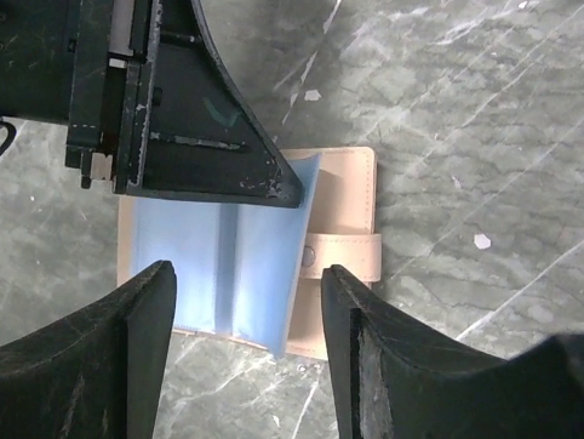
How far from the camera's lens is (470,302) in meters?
0.227

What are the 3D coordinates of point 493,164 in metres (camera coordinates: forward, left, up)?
(0.225, -0.093, 0.026)

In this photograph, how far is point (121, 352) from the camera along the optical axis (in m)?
0.101

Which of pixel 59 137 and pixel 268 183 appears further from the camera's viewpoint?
pixel 59 137

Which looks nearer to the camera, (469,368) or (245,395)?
(469,368)

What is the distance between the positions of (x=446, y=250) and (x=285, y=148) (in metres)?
0.098

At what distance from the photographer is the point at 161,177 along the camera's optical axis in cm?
19.1

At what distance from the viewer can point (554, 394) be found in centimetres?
4.0

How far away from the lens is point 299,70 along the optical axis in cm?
25.7

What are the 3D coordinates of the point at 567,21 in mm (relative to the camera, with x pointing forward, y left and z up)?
(216, -122, 88)

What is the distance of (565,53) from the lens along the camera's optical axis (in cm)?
21.6

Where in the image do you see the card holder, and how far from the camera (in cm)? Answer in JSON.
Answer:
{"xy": [342, 187], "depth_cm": 24.6}

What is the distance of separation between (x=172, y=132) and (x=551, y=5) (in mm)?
178

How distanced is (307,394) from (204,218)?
0.109 metres

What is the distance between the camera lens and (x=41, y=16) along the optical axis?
0.158 m

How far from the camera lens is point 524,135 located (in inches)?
8.70

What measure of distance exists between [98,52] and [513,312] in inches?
7.99

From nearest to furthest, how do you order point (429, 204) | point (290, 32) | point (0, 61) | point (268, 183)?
point (0, 61) < point (268, 183) < point (429, 204) < point (290, 32)
